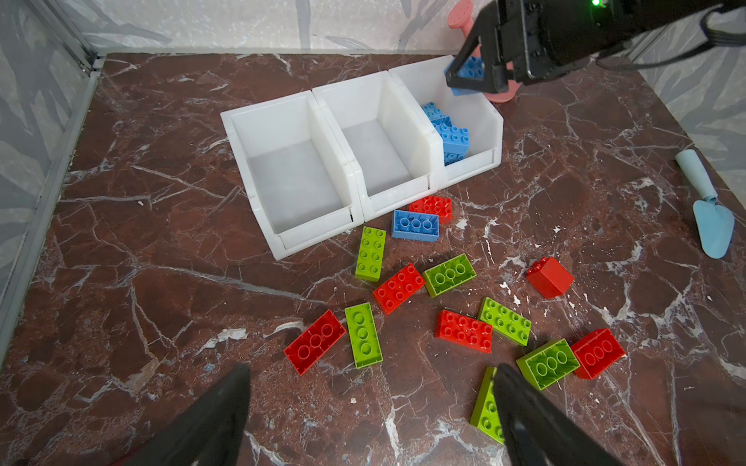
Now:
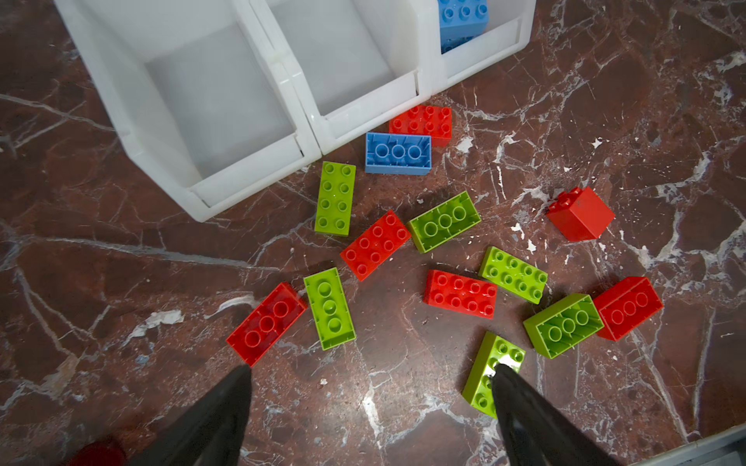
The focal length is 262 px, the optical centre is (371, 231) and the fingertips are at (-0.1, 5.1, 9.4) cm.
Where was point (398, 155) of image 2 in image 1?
[416, 226]
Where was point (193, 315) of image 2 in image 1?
[254, 334]
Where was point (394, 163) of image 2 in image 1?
[413, 231]
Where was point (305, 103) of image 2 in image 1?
[360, 188]
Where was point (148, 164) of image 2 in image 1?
[261, 216]
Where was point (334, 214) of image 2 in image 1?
[370, 262]
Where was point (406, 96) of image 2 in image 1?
[421, 189]
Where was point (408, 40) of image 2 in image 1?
[423, 157]
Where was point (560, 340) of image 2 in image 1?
[546, 375]
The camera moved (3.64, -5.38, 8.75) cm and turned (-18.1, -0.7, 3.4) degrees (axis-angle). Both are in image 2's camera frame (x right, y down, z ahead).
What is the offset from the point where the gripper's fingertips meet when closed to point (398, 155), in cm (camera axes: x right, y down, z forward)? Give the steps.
Match in image 1: (416, 226)
Lens distortion: small
Corrected for the turn = (416, 226) rotated by (18.1, 0.7, -3.4) degrees = (419, 137)
Parallax in x = 419 - 398 = 21 px
Pixels from centre = 419 - 371 = 48 px
Depth = (focal length · move right - pixels from centre · move ahead) / parallax = (262 · 3.64 - 48 · 8.75) / 21 = (953.68 - 420) / 21 = 533.68 / 21 = 25.4 cm
Right of the camera ≈ 2.7 cm
Down from the camera ≈ -6.9 cm
From the fingertips = (right, down, depth) - fingertips = (2.7, -6.9, 25.4) - (-0.1, 5.1, 9.4) = (2.8, -12.0, 16.0) cm
If I closed now, would that point be between the fingertips? no
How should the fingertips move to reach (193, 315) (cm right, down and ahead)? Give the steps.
Match in image 1: (254, 334)
Lens distortion: small
Corrected for the turn = (254, 334) rotated by (18.1, 0.7, -3.4) degrees = (269, 252)
Parallax in x = 269 - 193 = 76 px
Pixels from centre = 269 - 371 = -102 px
Depth = (focal length · move right - pixels from centre · move ahead) / parallax = (262 · 3.64 - (-102) · 8.75) / 76 = (953.68 - (-892.5)) / 76 = 1846.18 / 76 = 24.3 cm
Right of the camera ≈ -16.6 cm
Down from the camera ≈ 7.3 cm
From the fingertips = (right, down, depth) - fingertips = (-16.6, 7.3, 24.3) - (-0.1, 5.1, 9.4) = (-16.5, 2.2, 14.9) cm
If I closed now, would that point be between the fingertips? no
